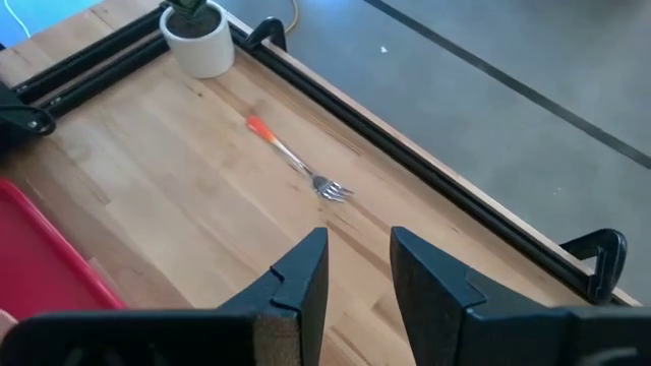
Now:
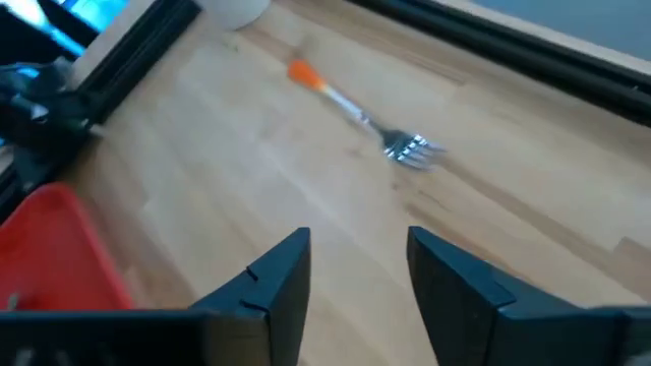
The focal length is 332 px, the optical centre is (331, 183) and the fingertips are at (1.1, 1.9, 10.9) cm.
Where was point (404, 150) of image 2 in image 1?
[327, 190]
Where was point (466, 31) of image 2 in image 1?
[363, 125]
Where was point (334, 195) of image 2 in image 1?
[279, 212]
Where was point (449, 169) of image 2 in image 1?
[351, 203]
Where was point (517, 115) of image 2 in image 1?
[387, 178]
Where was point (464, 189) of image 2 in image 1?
[359, 215]
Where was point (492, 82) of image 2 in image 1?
[375, 158]
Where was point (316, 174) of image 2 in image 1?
[267, 197]
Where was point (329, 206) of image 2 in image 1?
[274, 217]
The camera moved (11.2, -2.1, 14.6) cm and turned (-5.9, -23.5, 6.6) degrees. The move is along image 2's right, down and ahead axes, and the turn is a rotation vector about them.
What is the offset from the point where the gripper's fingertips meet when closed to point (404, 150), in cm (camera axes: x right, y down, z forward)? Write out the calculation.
In image 1: (327, 190)
Lens distortion: small
With the camera's turn undone = (327, 190) rotated by (5.9, 23.5, -6.6) degrees = (469, 146)
Parallax in x = 469 − 404 = 65 px
Pixels from centre = 469 − 331 = 138 px
Depth = (focal length × move right − pixels from centre × move ahead) ÷ parallax = (332 × 11.2 − 138 × 14.6) ÷ 65 = (3718.4 − 2014.8) ÷ 65 = 1703.6 ÷ 65 = 26.2 cm
Right of the camera = (x − centre x) × depth ÷ focal length = (404 − 331) × 26.2 ÷ 332 = 5.8 cm
Down from the camera = (y − centre y) × depth ÷ focal length = (150 − 183) × 26.2 ÷ 332 = -2.6 cm
From the fingertips = (right, down, depth) − fingertips = (5.8, -2.6, 26.2) − (1.1, 1.9, 10.9) = (4.7, -4.5, 15.3) cm
Between the fingers? no
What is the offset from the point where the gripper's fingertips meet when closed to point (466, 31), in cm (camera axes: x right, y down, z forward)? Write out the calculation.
In image 1: (363, 125)
Lens distortion: small
With the camera's turn undone = (363, 125) rotated by (5.9, 23.5, -6.6) degrees = (507, 65)
Parallax in x = 507 − 466 = 41 px
Pixels from centre = 507 − 331 = 176 px
Depth = (focal length × move right − pixels from centre × move ahead) ÷ parallax = (332 × 11.2 − 176 × 14.6) ÷ 41 = (3718.4 − 2569.6) ÷ 41 = 1148.8 ÷ 41 = 28.0 cm
Right of the camera ≈ 11.5 cm
Down from the camera ≈ -13.0 cm
From the fingertips = (right, down, depth) − fingertips = (11.5, -13.0, 28.0) − (1.1, 1.9, 10.9) = (10.4, -14.9, 17.1) cm
Between the fingers? no
